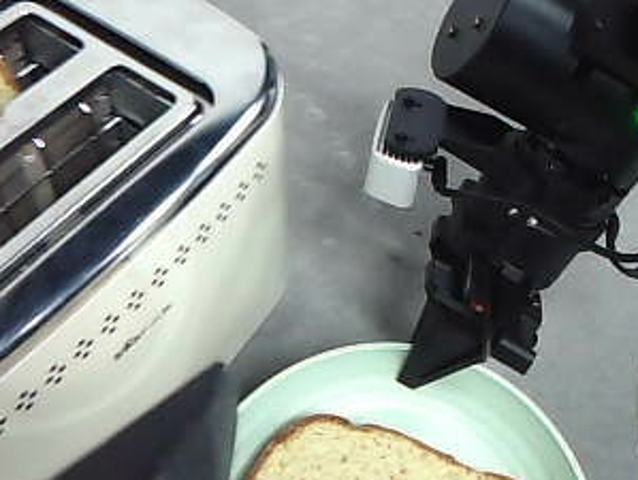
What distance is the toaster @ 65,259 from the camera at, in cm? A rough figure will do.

38 centimeters, roughly.

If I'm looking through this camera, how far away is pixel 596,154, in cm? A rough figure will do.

About 41 centimeters from the camera.

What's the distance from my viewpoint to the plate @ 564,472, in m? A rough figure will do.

Maybe 0.51 meters.

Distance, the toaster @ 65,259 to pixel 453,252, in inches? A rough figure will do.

Around 8 inches, point to point.

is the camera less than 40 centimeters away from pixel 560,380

nope

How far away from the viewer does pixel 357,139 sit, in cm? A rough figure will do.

65 centimeters.

